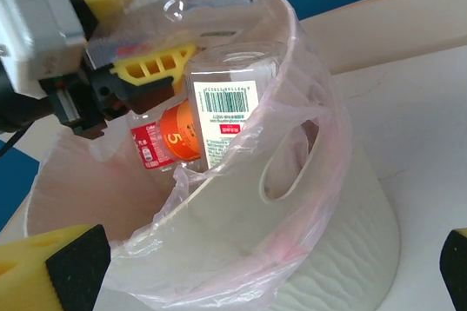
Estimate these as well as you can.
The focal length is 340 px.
side shift to align with the barcode-labelled bottle located at (230, 77): left by 24 millimeters
the barcode-labelled bottle located at (230, 77) approach-axis distance ahead of gripper: 109 millimeters
